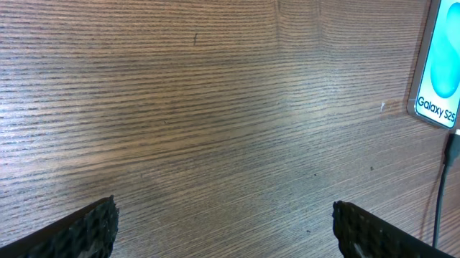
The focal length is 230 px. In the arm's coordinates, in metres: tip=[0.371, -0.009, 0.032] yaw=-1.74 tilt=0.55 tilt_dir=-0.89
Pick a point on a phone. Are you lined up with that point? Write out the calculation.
Phone: pixel (433, 103)
Where the gripper would land: (198, 182)
Error right in the picture ~ 0.230 m
Error up in the picture ~ 0.056 m
Picture right, in the arm's axes = (cos(yaw), sin(yaw)) = (cos(-1.74), sin(-1.74)) = (-0.168, -0.986)
Picture up, in the arm's axes = (-sin(yaw), cos(yaw)) = (0.986, -0.168)
Move = error right * picture right + error up * picture up = 0.230 * (-0.168, -0.986) + 0.056 * (0.986, -0.168) = (0.017, -0.236) m
Target = tip + move = (0.371, -0.009) + (0.017, -0.236) = (0.388, -0.245) m
Distance to move = sqrt(0.017**2 + (-0.236)**2) = 0.237 m
Lined up (within 0.02 m)? 0.237 >= 0.02, so no
